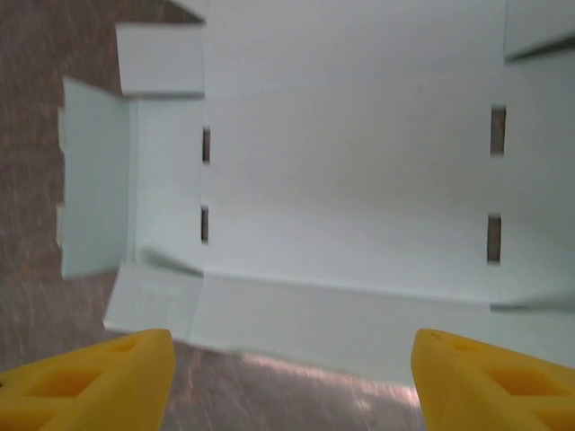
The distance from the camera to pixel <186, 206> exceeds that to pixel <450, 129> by 5.5 cm.
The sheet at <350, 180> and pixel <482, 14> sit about 8.9 cm from each other.
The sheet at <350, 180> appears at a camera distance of 17.1 cm.
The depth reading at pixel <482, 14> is 14.7 cm.
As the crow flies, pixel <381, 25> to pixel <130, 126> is 15.4 cm.
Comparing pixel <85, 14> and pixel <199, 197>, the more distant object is pixel <85, 14>.
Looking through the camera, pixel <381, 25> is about 16.3 cm away.
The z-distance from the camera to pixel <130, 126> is 21.4 cm.
